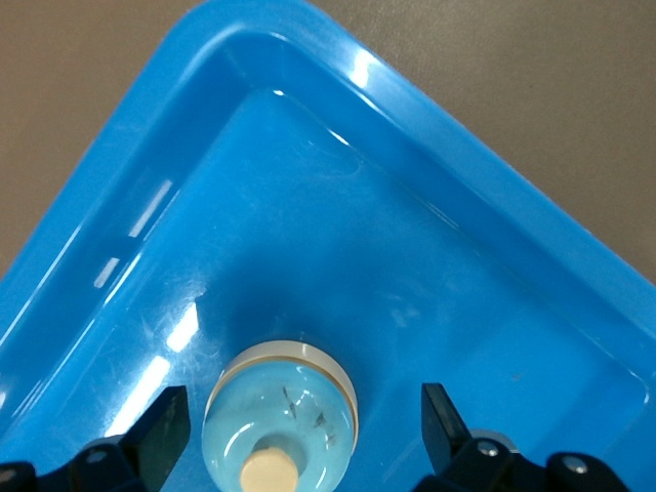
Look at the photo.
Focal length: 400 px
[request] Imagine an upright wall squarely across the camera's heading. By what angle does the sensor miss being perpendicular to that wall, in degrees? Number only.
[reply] 8
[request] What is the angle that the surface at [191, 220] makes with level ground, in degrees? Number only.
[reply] 2
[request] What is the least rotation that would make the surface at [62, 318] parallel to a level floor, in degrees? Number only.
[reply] 73
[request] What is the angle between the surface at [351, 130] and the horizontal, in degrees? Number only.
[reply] 70
